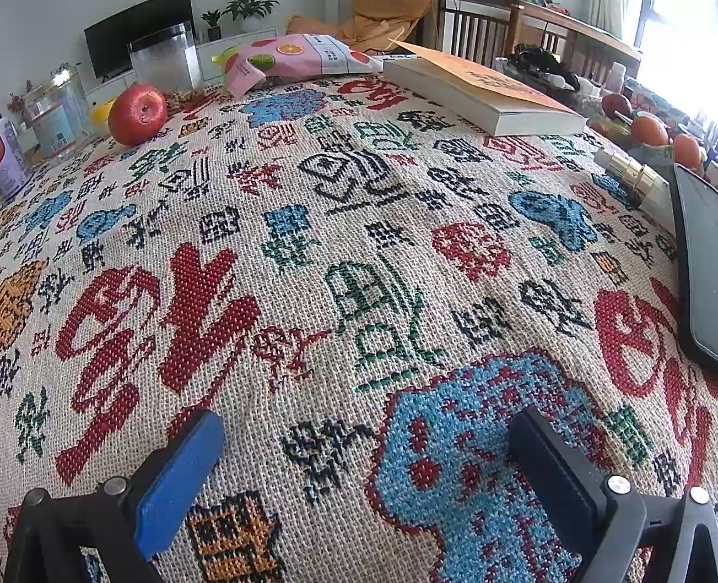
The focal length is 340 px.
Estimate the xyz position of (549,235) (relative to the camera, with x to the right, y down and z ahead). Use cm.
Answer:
(10.9, -3.4, 17.2)

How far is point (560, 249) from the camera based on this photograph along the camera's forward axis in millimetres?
165

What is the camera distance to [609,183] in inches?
8.63

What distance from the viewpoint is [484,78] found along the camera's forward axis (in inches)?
11.06

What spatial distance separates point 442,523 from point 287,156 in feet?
0.79

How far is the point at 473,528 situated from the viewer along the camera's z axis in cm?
8.5

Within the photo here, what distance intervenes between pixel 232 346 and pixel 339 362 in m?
0.04

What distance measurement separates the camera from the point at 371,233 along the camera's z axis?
0.17 meters

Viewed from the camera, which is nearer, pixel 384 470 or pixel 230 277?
pixel 384 470

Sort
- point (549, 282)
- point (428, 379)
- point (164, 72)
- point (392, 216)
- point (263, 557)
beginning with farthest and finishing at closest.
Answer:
point (164, 72)
point (392, 216)
point (549, 282)
point (428, 379)
point (263, 557)

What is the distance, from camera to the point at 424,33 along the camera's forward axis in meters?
1.79

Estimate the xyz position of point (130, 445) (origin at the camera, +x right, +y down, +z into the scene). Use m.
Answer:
(-0.090, 0.059, 0.101)

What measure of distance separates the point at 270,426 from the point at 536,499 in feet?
0.32

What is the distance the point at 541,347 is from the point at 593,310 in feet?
0.14

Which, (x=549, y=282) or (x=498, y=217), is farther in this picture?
(x=498, y=217)

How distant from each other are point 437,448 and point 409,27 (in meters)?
2.23

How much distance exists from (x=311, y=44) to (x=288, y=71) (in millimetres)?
62

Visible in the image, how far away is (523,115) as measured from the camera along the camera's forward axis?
0.25 metres

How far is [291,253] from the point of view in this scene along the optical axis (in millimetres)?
164

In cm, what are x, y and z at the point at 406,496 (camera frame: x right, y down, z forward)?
(1.5, 6.5, 9.3)

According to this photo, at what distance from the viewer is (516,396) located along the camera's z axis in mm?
112

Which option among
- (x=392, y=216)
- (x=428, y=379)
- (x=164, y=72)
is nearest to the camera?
(x=428, y=379)

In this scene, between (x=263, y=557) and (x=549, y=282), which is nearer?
(x=263, y=557)
